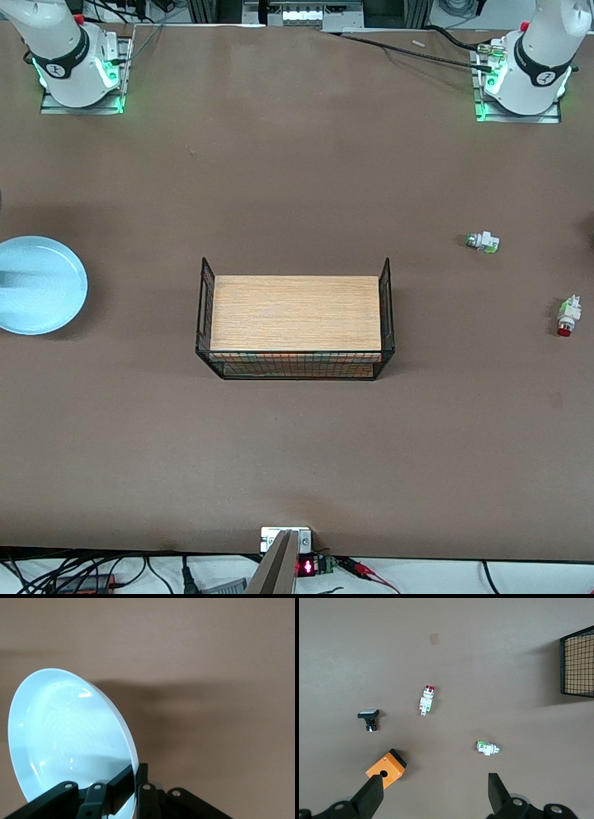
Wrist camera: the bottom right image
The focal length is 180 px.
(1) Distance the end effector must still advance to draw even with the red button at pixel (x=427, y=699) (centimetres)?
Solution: about 33.8 centimetres
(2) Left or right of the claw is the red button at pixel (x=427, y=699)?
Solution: left
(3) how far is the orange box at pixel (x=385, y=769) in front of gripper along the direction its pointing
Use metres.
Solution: about 0.312 metres
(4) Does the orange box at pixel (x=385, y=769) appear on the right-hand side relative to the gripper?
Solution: no
